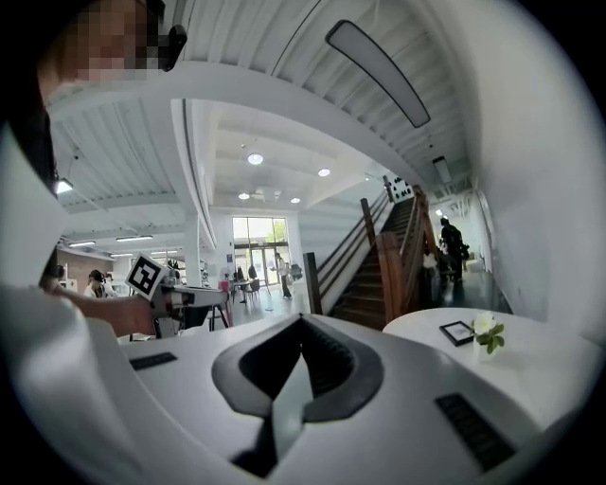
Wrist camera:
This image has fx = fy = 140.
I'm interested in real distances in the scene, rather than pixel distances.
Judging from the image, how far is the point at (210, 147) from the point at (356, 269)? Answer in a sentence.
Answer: The actual distance between the point at (210, 147) and the point at (356, 269) is close to 6.20 m.
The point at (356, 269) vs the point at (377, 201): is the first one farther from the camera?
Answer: no
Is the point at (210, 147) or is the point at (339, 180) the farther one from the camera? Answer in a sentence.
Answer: For the point at (210, 147) versus the point at (339, 180), the deeper object is the point at (339, 180).
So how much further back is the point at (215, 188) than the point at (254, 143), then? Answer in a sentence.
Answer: The point at (215, 188) is more remote from the camera than the point at (254, 143) by 1.70 m.
